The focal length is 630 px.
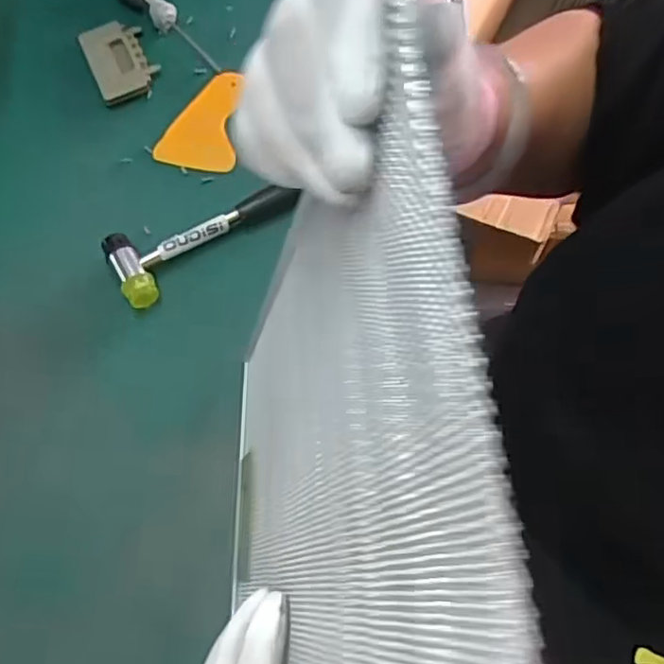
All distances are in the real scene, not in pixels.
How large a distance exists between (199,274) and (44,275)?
125 millimetres

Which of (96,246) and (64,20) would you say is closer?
(96,246)

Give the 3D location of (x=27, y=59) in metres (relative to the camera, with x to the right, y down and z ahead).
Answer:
(-0.281, -0.246, 0.600)

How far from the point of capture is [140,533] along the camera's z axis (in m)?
0.432

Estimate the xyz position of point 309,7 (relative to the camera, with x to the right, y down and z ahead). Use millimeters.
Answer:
(-7, -96, 202)

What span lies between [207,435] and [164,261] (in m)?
0.147

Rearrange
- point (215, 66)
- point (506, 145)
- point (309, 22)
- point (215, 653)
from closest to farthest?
point (309, 22) < point (215, 653) < point (506, 145) < point (215, 66)

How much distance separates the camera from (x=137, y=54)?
1.952 feet

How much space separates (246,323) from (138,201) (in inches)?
5.75

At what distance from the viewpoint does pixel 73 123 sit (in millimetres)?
578

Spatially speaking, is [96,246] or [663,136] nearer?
[663,136]

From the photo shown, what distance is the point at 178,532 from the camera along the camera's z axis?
436 mm

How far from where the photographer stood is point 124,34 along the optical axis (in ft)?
1.981

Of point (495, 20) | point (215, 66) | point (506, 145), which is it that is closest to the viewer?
point (506, 145)

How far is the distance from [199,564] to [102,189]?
0.326 meters

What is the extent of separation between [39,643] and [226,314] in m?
0.270

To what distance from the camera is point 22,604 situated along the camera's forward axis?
15.78 inches

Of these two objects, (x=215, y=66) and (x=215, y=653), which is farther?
(x=215, y=66)

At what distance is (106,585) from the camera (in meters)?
0.414

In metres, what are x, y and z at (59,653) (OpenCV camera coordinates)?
(-0.182, 0.215, 0.395)

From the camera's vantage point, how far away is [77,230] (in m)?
0.533

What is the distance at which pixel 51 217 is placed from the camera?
539 millimetres

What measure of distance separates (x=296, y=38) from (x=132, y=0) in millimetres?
492
